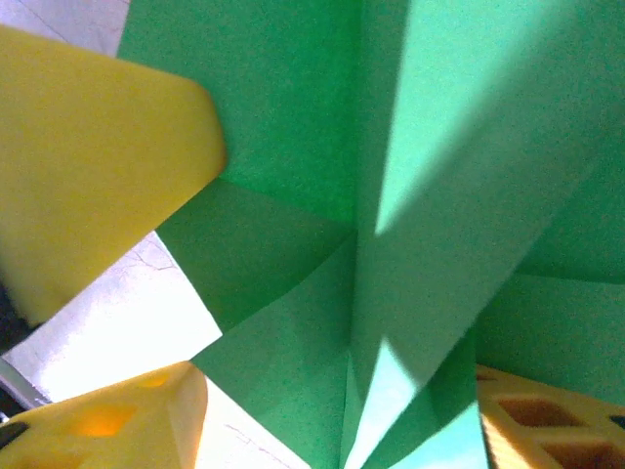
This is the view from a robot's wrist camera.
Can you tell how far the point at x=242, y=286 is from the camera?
That's 7.6 cm.
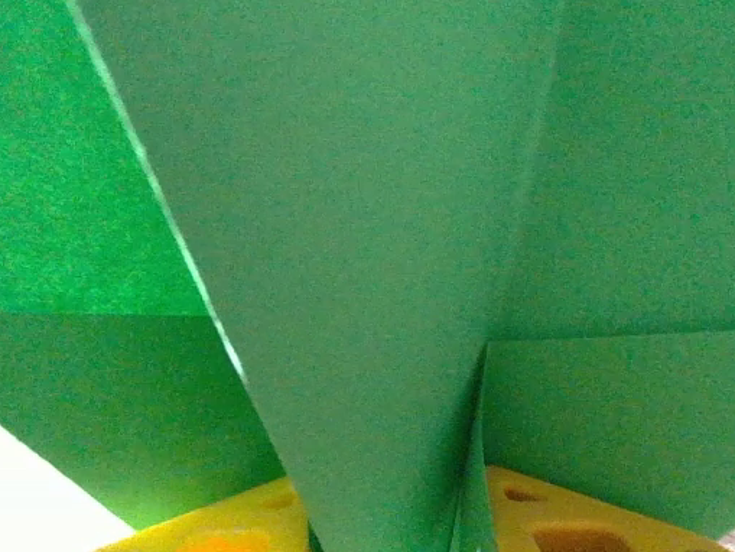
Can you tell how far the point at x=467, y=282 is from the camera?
That's 7.5 cm.
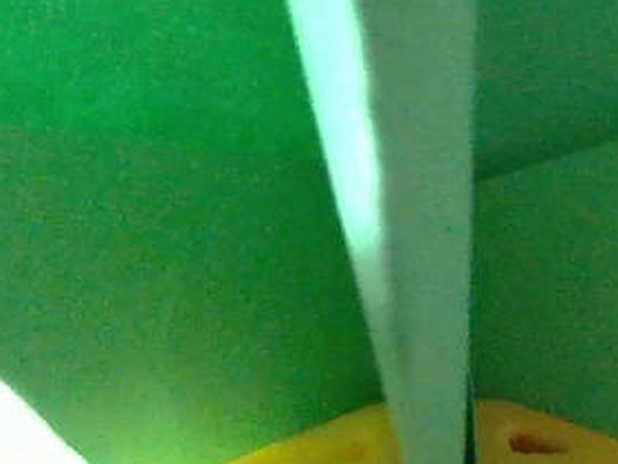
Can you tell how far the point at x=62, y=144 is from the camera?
That's 9.4 cm.
